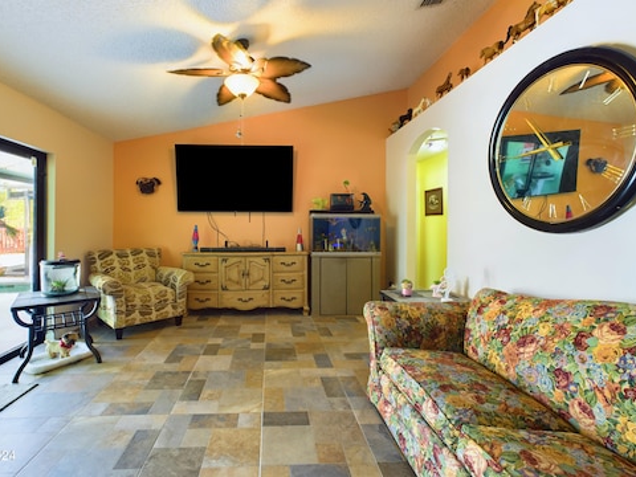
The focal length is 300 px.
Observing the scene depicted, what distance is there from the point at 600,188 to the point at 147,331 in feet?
12.3

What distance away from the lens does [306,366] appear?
100 inches

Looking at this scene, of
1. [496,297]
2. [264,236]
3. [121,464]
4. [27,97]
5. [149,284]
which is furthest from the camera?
[264,236]

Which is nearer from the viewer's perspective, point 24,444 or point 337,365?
point 24,444

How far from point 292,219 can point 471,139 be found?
8.12 feet

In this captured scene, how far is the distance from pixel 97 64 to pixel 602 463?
3525 mm

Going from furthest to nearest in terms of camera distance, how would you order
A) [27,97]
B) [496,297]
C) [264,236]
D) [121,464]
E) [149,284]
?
[264,236] → [149,284] → [27,97] → [496,297] → [121,464]

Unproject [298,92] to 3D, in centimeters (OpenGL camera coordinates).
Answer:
(-28, 183, -380)

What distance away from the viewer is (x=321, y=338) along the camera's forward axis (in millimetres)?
3186

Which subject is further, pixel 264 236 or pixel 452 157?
pixel 264 236

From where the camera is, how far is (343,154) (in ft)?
14.6

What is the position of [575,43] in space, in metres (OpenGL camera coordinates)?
(1.31, 1.01, -1.75)

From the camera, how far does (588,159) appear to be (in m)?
1.64

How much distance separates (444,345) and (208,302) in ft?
9.30

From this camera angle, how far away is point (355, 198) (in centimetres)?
445

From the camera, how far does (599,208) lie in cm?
158

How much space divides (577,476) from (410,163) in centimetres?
324

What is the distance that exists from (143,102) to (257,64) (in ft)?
5.17

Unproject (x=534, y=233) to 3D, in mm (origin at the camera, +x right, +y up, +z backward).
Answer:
(1260, 28, -1981)

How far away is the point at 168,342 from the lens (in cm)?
287

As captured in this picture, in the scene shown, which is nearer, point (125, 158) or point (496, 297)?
point (496, 297)

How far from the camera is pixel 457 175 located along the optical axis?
2655mm

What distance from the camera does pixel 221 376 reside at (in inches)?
89.5
